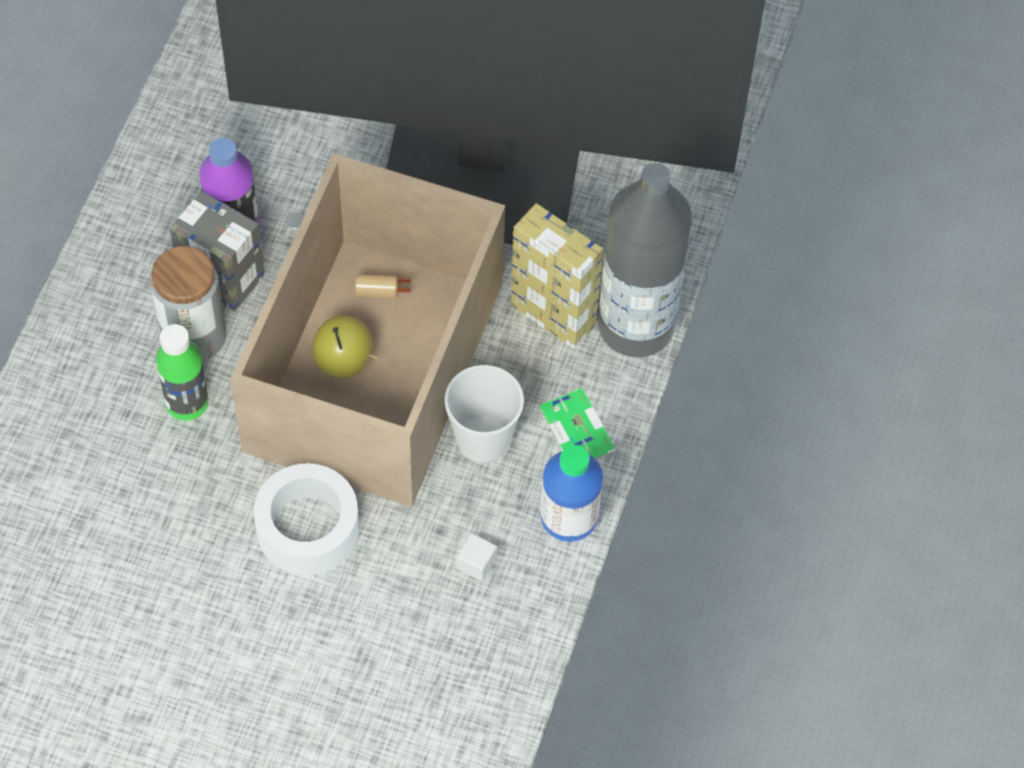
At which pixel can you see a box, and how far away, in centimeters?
[223,245], 277.0 centimeters

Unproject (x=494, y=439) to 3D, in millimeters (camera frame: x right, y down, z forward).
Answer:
(-19, 60, 2709)

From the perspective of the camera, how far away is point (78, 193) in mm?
3915

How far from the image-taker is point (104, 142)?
3.96m

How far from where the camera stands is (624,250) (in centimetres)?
265.5

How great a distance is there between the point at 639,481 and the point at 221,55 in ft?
3.33

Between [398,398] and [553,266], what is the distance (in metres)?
0.24

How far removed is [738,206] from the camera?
392.9 cm

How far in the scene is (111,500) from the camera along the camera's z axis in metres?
2.75

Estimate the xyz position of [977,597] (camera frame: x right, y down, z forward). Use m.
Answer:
(0.671, 0.308, 3.622)

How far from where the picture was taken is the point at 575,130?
2.83 m

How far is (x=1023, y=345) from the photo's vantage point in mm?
3821

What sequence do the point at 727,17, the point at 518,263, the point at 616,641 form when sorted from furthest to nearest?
the point at 616,641 → the point at 518,263 → the point at 727,17

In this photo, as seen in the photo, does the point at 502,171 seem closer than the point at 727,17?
No

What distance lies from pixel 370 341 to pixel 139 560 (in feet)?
1.15

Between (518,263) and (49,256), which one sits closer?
(518,263)

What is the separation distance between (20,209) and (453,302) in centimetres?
125.7

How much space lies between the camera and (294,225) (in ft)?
9.56
